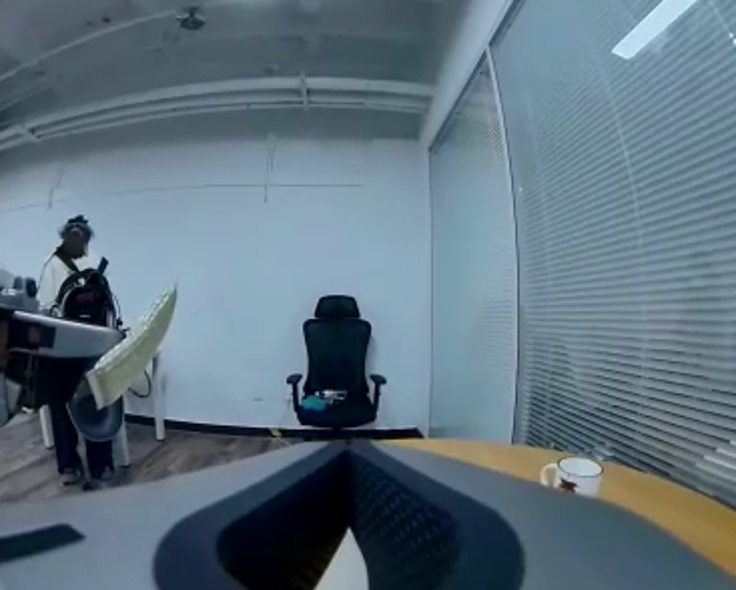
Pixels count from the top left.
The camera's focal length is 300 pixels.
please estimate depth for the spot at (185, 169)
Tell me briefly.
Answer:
Measured from the camera, the spot at (185, 169) is 98.3in away.
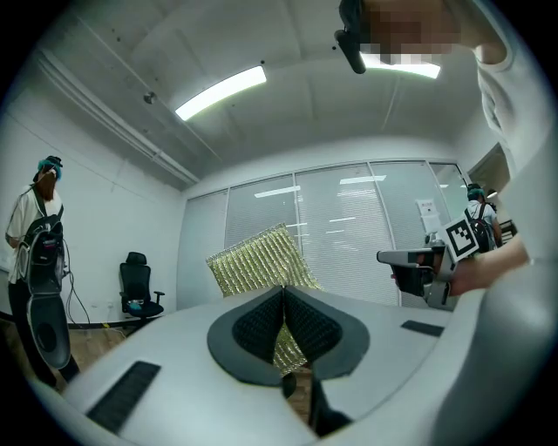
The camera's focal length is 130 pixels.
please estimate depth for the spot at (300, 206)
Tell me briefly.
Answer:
Measured from the camera, the spot at (300, 206) is 70.5in away.
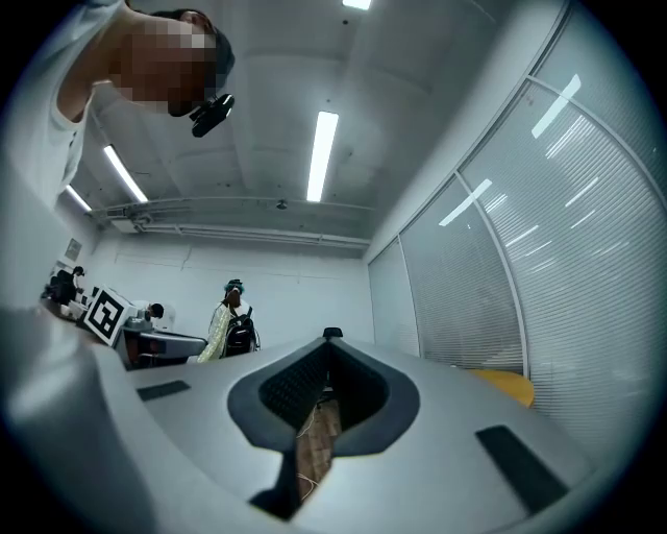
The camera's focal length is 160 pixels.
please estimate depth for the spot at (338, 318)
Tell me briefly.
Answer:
Measured from the camera, the spot at (338, 318) is 114.2in away.
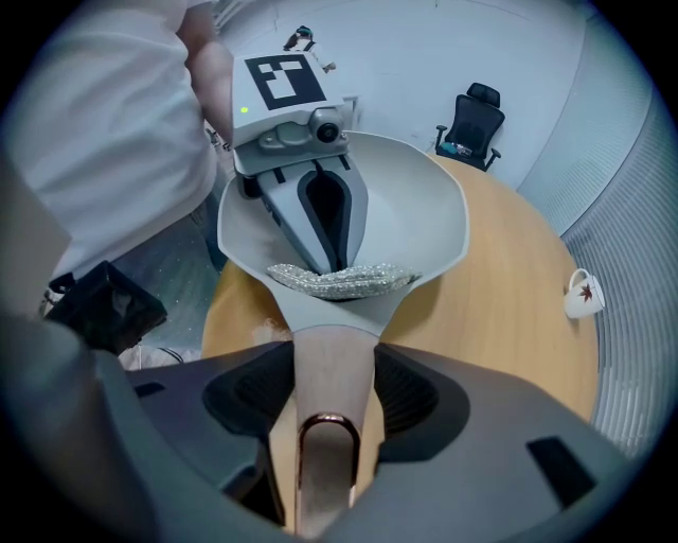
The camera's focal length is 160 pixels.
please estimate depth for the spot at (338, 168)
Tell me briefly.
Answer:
Measured from the camera, the spot at (338, 168) is 5.2in away.
